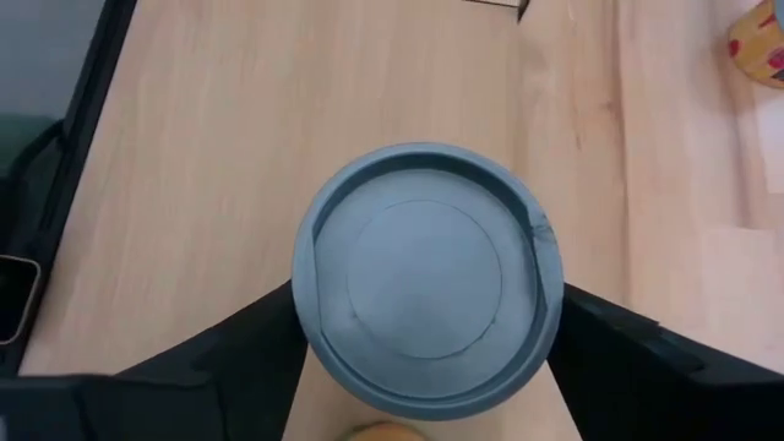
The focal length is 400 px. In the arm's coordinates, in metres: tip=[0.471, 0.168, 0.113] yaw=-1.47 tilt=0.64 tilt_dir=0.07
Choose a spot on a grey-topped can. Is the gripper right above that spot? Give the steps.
Grey-topped can: pixel (426, 279)
Where the gripper would land: (428, 291)
Offset right in the picture ≈ -0.002 m
Offset up in the picture ≈ 0.002 m
Picture right, in the arm's axes = (cos(yaw), sin(yaw)) = (cos(-1.47), sin(-1.47)) = (0.101, -0.995)
Picture up, in the arm's axes = (-sin(yaw), cos(yaw)) = (0.995, 0.101)
Move = offset right × picture right + offset up × picture up = -0.002 × (0.101, -0.995) + 0.002 × (0.995, 0.101) = (0.002, 0.002) m
New position = tip + move = (0.471, 0.168) + (0.002, 0.002) = (0.473, 0.170) m
Distance to move = √(0.002² + 0.002²) = 0.003 m
Lined up (within 0.02 m)? 0.003 < 0.02, so yes
